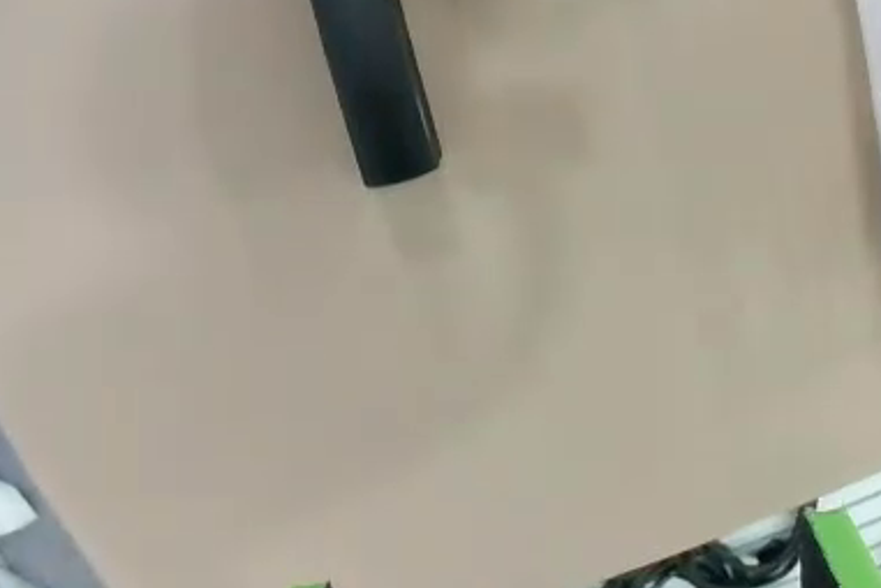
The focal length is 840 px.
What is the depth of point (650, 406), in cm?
41.4
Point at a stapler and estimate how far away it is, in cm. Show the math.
Pixel: (364, 28)
Endpoints: (322, 41), (405, 19)
Apparent span = √((405 - 322)² + (41 - 19)²) = 86 px
Real span ≈ 2.9 cm
Distance = focal length · real span / apparent span = 840 · 2.9 / 86 = 28.3 cm
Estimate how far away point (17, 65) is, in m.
0.284
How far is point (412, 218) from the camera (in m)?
0.349
